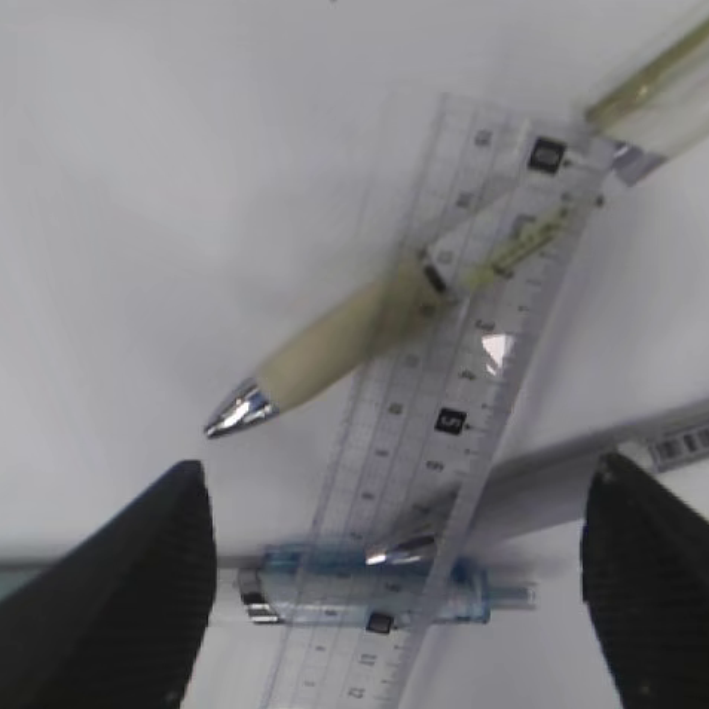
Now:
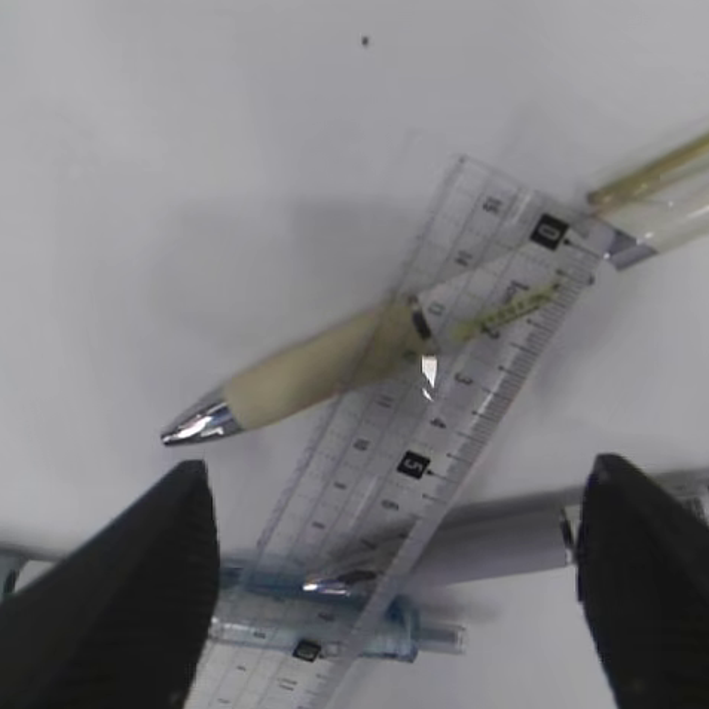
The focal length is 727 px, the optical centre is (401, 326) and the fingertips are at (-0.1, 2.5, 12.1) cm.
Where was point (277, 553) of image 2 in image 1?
[333, 530]
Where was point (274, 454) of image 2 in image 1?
[314, 430]
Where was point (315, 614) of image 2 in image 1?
[382, 586]
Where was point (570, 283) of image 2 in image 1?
[577, 207]
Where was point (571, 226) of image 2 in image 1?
[569, 146]
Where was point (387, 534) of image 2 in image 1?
[437, 496]
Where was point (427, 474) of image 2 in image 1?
[466, 429]
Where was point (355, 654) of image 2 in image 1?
[428, 622]
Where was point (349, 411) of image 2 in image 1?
[376, 376]
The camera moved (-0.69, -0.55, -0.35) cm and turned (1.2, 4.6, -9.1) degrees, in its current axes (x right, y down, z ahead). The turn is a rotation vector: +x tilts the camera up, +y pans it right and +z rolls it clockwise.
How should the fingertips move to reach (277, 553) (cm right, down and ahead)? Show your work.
Match in image 1: (333, 530)
Lens distortion: small
With the camera's turn undone = (333, 530) rotated by (-1.2, -4.6, 9.1) degrees = (240, 531)
Parallax in x = 240 - 277 = -37 px
Pixels from centre = 240 - 401 = -161 px
Depth = (focal length * move right - pixels from centre * move ahead) / parallax = (727 * (-0.69) - (-161) * (-0.35)) / (-37) = (-501.63 - 56.35) / (-37) = -557.98 / (-37) = 15.1 cm
Right of the camera = (x - centre x) * depth / focal length = (277 - 401) * 15.1 / 727 = -2.6 cm
Down from the camera = (y - centre y) * depth / focal length = (553 - 326) * 15.1 / 727 = 4.7 cm
From the fingertips = (right, down, depth) - fingertips = (-2.6, 4.7, 15.1) - (-0.1, 2.5, 12.1) = (-2.5, 2.2, 3.0) cm
Between the fingers? no
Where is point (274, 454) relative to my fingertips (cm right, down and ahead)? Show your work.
Match in image 1: (314, 430)
Lens distortion: small
With the camera's turn undone = (314, 430) rotated by (-1.2, -4.6, 9.1) degrees = (237, 427)
Parallax in x = 237 - 274 = -37 px
Pixels from centre = 237 - 401 = -164 px
Depth = (focal length * move right - pixels from centre * move ahead) / parallax = (727 * (-0.69) - (-164) * (-0.35)) / (-37) = (-501.63 - 57.4) / (-37) = -559.03 / (-37) = 15.1 cm
Right of the camera = (x - centre x) * depth / focal length = (274 - 401) * 15.1 / 727 = -2.6 cm
Down from the camera = (y - centre y) * depth / focal length = (454 - 326) * 15.1 / 727 = 2.7 cm
From the fingertips = (right, down, depth) - fingertips = (-2.6, 2.7, 15.1) - (-0.1, 2.5, 12.1) = (-2.5, 0.2, 3.0) cm
Between the fingers? no
